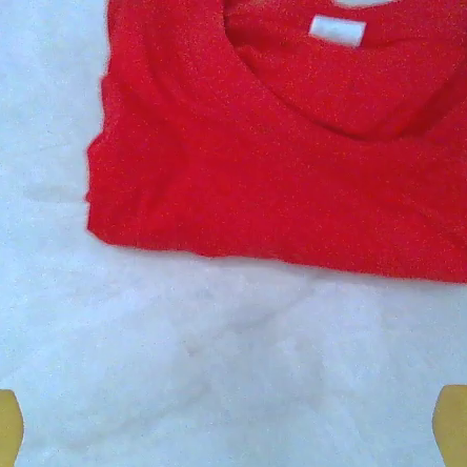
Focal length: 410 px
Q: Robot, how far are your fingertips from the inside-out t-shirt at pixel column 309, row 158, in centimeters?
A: 15.7
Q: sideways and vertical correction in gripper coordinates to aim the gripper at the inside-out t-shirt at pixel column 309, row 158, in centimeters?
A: 4.5 right, 2.2 up
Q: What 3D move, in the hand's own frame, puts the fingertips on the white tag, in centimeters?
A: 6.6 right, 8.3 up, 20.4 forward
